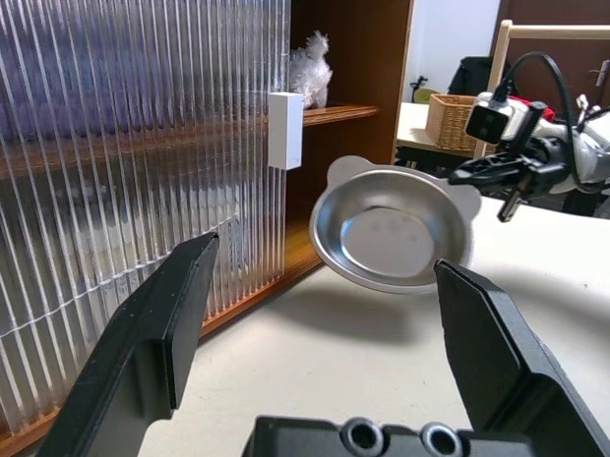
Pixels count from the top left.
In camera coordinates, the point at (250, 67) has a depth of 26.7 centimetres.
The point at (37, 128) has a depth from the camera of 17.7 centimetres.
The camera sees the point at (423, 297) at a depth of 37.1 centimetres.
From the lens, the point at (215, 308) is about 30.4 centimetres away.
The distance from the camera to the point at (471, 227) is 33.2 centimetres.
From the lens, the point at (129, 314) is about 7.1 centimetres away.
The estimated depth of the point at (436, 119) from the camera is 112.8 centimetres.
